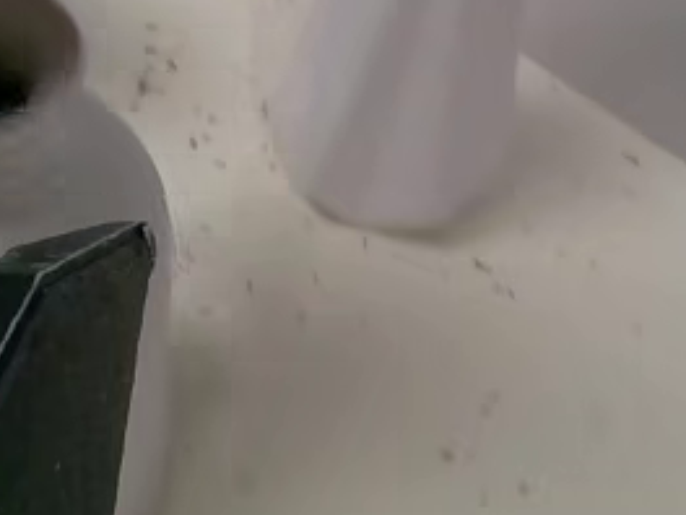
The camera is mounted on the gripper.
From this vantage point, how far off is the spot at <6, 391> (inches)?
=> Around 2.7 in
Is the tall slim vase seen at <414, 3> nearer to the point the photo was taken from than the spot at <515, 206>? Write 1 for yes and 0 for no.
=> 1
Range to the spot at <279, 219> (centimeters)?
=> Around 32.8 cm
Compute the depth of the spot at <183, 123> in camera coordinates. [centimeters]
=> Around 34.5 cm
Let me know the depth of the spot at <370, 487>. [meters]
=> Around 0.272 m
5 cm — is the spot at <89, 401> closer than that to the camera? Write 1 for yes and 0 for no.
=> 0
